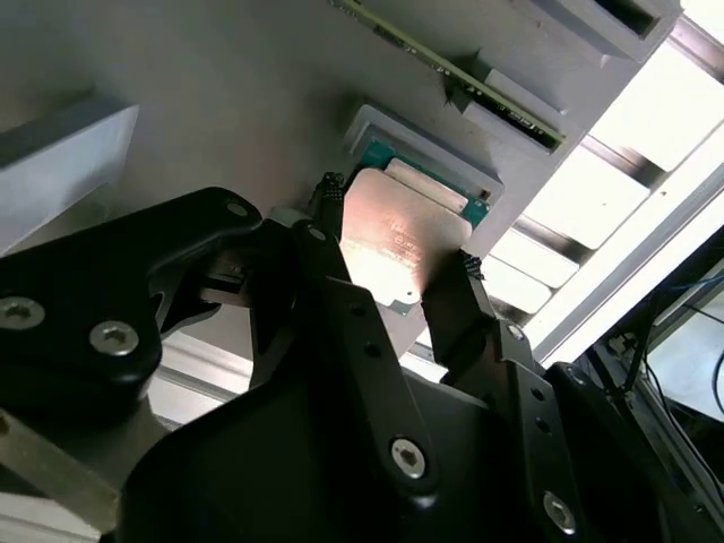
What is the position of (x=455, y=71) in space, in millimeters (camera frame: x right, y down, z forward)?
(27, -55, 125)

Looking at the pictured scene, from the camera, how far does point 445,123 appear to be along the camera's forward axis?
156 mm

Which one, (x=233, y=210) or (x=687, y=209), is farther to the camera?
(x=687, y=209)

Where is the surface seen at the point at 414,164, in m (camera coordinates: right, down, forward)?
(0.017, -0.032, 0.138)

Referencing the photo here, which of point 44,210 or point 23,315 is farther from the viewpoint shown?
point 44,210

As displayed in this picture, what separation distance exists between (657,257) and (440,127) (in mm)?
115

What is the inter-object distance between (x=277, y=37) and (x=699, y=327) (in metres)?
1.303

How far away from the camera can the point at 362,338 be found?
0.080m

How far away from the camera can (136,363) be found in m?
0.063

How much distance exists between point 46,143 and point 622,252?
8.28 inches

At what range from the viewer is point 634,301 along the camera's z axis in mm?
203

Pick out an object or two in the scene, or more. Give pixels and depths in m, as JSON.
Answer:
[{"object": "cpu", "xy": [390, 256], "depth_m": 0.149}, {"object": "thin green-edged board", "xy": [454, 69], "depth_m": 0.125}]

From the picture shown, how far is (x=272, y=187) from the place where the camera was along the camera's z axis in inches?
6.73

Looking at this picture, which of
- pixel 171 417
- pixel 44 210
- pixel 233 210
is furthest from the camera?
pixel 171 417

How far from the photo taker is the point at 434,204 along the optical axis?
0.458 ft

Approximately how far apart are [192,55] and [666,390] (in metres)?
1.459

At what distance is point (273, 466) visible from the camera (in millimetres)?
61

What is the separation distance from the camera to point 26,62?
5.89 inches
